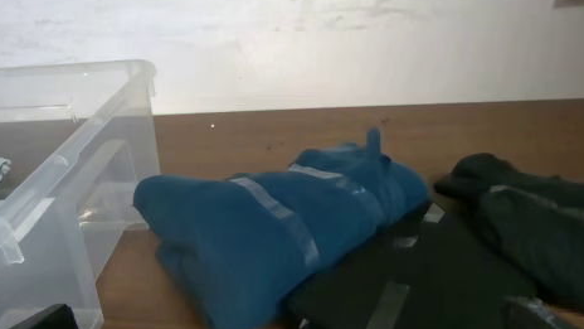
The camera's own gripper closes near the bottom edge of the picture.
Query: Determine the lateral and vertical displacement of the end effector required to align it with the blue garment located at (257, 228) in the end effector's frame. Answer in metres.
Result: left: 0.010 metres; down: 0.070 metres
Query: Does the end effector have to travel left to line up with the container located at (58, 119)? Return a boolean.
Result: true
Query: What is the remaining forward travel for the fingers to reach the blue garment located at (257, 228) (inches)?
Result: 6.1 inches
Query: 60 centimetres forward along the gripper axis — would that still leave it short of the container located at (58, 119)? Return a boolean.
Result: false
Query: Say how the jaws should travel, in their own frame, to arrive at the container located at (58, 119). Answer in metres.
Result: left: 0.206 metres; down: 0.040 metres; forward: 0.302 metres
